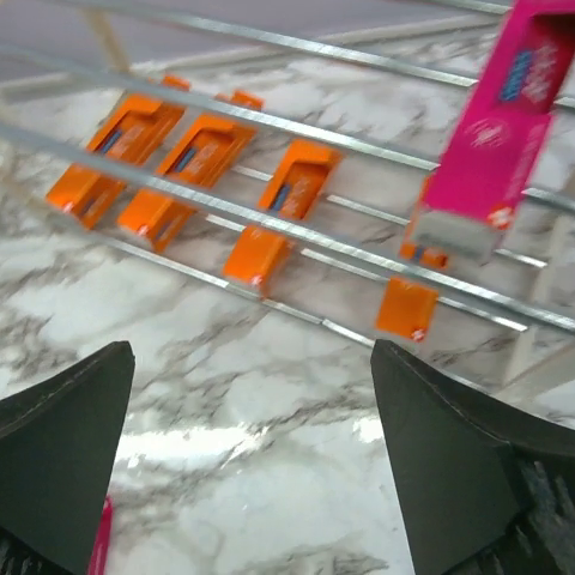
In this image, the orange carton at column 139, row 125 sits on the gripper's left.
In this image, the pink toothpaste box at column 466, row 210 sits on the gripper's right.
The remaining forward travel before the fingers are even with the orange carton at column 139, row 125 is 13.2 inches.
